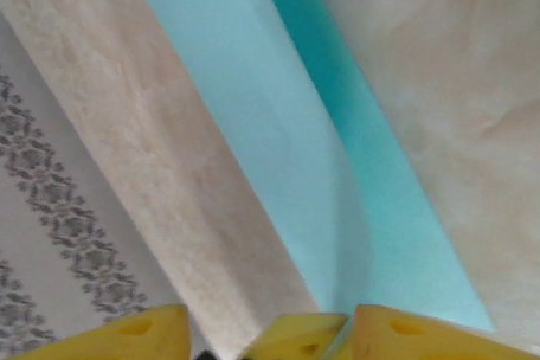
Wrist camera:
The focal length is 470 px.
Where is the paper at x=245, y=64 left-right relative to the gripper fingers, and how far in cm?
1.0cm left
Along the gripper frame's vertical axis, how far is the paper at x=245, y=64 from where the gripper points in cm?
1.7cm up
how far forward along the gripper's axis is the paper at x=245, y=64 relative to the finger tips
I need it in cm.
13.6cm
